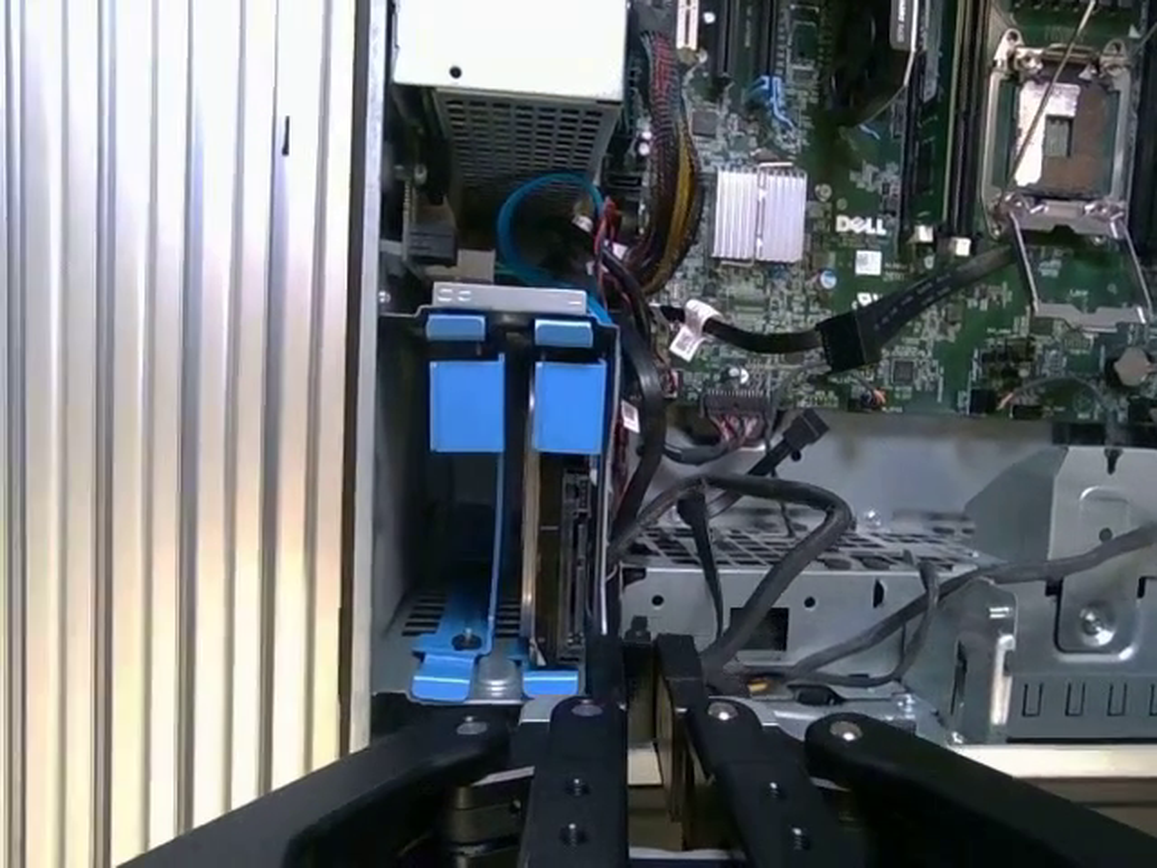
### In photo terms, if a rope tied to the finned silver heatsink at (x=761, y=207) is pulled rightwards, does the finned silver heatsink move away from the centre or toward the centre?
Away from the centre

### Is the pixel column number of the finned silver heatsink lower than that of the image's centre column?
No

